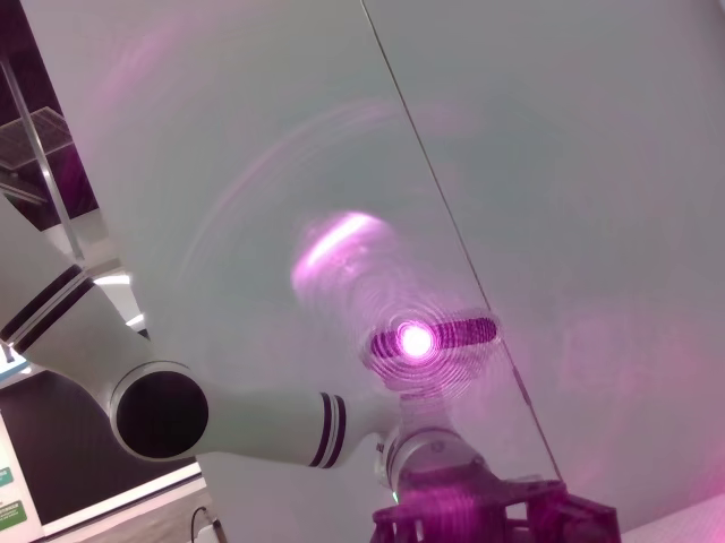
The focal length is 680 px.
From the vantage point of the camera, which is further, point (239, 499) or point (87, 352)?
point (239, 499)

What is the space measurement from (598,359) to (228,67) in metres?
0.580

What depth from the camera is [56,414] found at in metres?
3.840

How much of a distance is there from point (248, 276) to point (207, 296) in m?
0.057

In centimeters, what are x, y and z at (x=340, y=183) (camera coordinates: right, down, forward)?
(-3.7, -11.2, 85.0)

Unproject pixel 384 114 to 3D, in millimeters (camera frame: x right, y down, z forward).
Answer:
(18, -197, 851)

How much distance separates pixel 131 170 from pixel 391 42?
36.7cm

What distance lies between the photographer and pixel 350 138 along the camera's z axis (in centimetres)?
85.3

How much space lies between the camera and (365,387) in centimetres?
81.9

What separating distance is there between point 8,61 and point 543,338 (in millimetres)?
3436

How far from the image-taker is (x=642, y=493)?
76.9 cm

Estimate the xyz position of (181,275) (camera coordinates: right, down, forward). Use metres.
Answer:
(-0.236, 0.002, 0.861)

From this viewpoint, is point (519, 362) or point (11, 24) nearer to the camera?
point (519, 362)

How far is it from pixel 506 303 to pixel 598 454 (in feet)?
0.645

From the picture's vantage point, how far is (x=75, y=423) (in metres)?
3.822

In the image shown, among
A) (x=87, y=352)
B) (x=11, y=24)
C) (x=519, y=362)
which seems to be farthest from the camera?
(x=11, y=24)

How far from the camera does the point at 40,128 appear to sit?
3.473 metres

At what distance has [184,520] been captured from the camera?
3.154 meters

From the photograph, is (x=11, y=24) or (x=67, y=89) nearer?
(x=67, y=89)

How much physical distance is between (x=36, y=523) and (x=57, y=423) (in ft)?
1.783

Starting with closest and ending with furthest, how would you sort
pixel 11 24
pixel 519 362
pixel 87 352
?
pixel 87 352
pixel 519 362
pixel 11 24

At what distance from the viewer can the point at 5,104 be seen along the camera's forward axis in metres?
3.362

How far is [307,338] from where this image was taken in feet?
2.735
